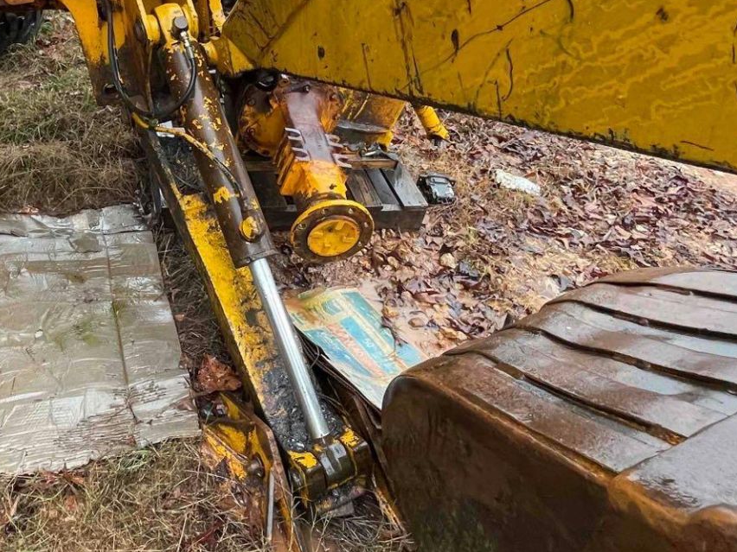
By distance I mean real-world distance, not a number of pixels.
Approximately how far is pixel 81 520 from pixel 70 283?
119 cm

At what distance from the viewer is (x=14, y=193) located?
349 centimetres

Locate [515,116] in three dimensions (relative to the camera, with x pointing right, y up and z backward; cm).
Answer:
(26, 31, -134)

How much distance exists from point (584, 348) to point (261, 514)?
46.9 inches

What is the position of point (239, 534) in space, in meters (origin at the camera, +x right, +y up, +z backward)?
(-0.46, -0.83, -2.42)

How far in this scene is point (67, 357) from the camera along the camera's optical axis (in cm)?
282

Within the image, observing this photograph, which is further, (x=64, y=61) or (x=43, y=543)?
(x=64, y=61)

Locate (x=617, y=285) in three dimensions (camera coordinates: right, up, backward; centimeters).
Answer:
(75, 0, -243)

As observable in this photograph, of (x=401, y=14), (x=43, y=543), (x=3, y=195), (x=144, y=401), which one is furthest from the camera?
(x=3, y=195)

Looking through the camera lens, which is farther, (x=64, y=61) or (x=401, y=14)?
(x=64, y=61)

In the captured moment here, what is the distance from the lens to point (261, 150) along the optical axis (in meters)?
3.02

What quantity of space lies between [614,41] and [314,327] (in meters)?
2.05

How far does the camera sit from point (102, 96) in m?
2.61

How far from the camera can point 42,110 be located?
4.03 meters

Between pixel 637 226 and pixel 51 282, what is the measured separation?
384 cm

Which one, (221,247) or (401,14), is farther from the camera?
(221,247)

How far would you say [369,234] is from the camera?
2.76 m

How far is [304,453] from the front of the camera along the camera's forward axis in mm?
2305

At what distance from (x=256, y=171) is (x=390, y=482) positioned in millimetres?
1591

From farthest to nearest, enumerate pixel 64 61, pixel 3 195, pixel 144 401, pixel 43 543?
pixel 64 61, pixel 3 195, pixel 144 401, pixel 43 543

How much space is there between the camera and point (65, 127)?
399 centimetres

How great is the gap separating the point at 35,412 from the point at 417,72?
2065mm

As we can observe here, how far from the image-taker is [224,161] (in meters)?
2.28
